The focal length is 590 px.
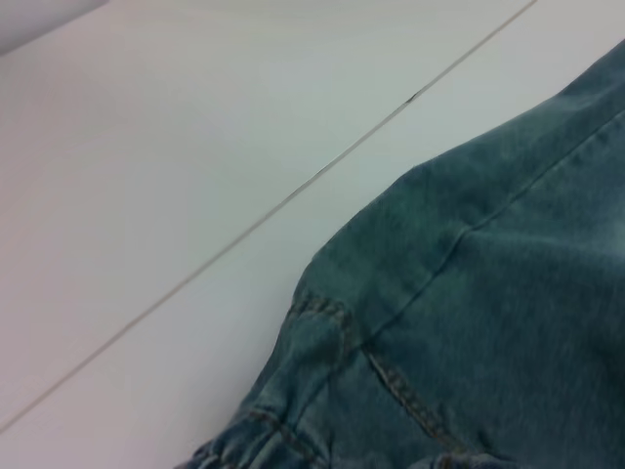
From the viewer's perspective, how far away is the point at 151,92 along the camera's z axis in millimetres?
619

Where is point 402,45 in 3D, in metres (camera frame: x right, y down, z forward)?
(0.094, -0.186, 0.579)

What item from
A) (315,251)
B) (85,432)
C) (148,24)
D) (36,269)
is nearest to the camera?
(85,432)

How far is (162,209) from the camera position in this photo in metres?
0.456

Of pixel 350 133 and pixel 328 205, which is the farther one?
pixel 350 133

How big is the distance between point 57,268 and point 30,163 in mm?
175

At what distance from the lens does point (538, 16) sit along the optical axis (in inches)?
22.19

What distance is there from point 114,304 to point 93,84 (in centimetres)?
37.1

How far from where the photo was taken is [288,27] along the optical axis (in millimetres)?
671

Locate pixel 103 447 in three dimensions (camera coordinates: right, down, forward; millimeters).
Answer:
(-104, 107, 308)

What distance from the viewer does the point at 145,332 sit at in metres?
0.362

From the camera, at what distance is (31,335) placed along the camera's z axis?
382mm

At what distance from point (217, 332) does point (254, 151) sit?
190 millimetres

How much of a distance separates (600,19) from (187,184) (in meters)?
0.391

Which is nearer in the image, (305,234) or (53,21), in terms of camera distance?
(305,234)

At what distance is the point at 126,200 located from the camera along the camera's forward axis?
0.476m

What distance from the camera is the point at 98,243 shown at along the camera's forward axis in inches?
17.35

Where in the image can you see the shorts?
[487, 323]
